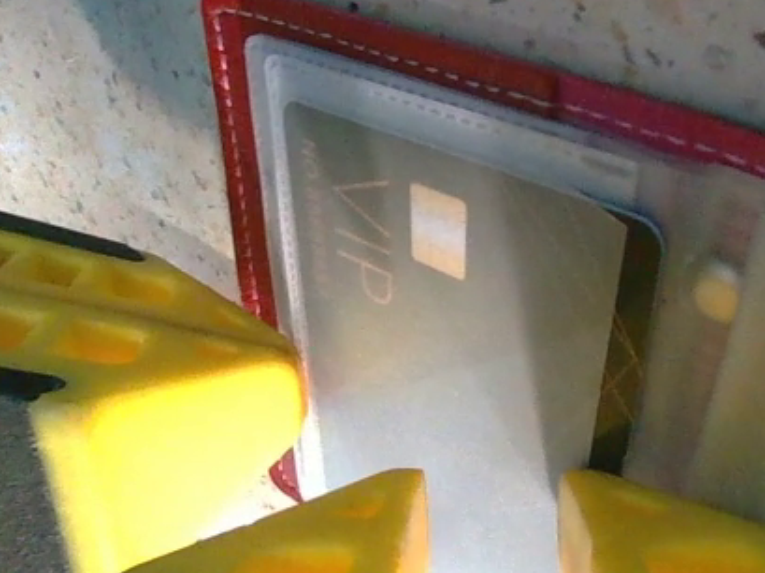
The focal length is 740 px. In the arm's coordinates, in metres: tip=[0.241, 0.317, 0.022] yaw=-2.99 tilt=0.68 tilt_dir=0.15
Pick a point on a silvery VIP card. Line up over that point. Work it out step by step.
Silvery VIP card: pixel (425, 339)
Going straight down, the gripper lands at: (524, 477)
Offset right in the image ≈ -0.016 m
Offset up in the image ≈ 0.016 m
Image right, in the arm's axes = (cos(yaw), sin(yaw)) = (cos(-2.99), sin(-2.99)) = (-0.989, -0.151)
Image up, in the arm's axes = (-sin(yaw), cos(yaw)) = (0.151, -0.989)
Move = offset right × image right + offset up × image up = -0.016 × (-0.989, -0.151) + 0.016 × (0.151, -0.989) = (0.018, -0.013) m
Goal = tip + move = (0.241, 0.317) + (0.018, -0.013) = (0.259, 0.304) m
Distance to move = √(0.018² + (-0.013)²) = 0.022 m
Lined up before the move (within 0.02 m)? 0.022 ≥ 0.02, so no
